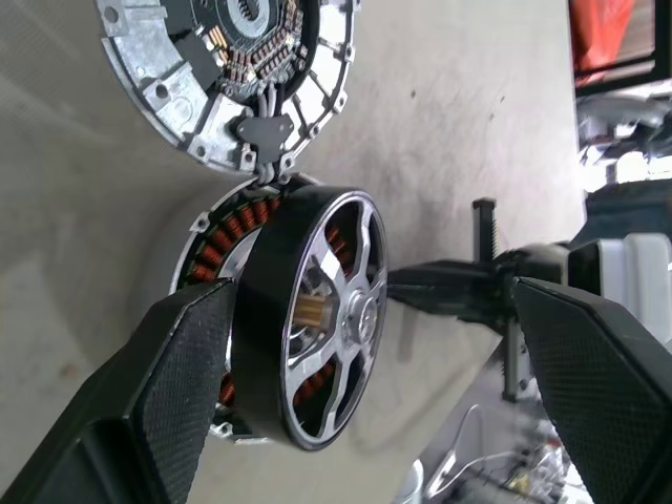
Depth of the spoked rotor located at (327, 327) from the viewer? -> about 12.8 cm
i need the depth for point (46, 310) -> about 11.9 cm
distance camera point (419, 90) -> about 25.6 cm
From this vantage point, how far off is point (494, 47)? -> about 33.3 cm
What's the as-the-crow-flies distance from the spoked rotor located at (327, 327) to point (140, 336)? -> about 6.6 cm
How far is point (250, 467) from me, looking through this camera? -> about 16.7 cm
